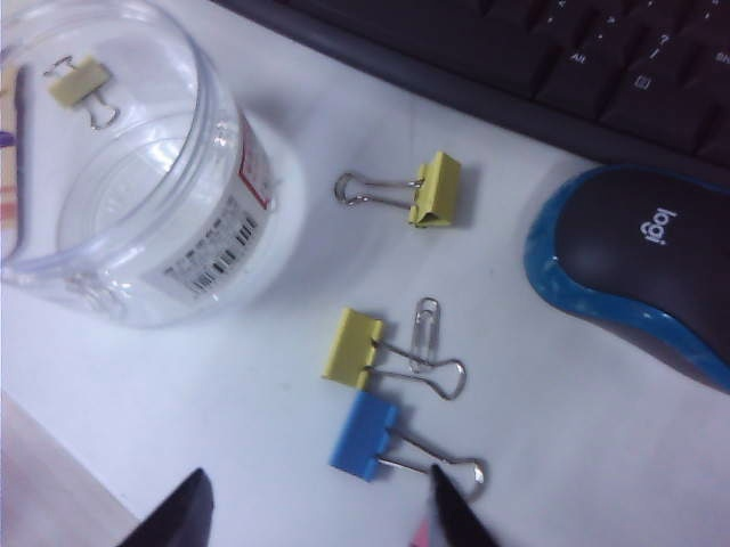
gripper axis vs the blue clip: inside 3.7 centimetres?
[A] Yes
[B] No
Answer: B
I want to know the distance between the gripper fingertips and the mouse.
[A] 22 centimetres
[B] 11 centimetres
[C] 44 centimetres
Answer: B
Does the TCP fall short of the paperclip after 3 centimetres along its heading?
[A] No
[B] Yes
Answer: B
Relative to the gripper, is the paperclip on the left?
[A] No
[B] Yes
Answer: A
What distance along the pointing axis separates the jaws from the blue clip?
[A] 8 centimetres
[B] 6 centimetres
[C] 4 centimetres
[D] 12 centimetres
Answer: B
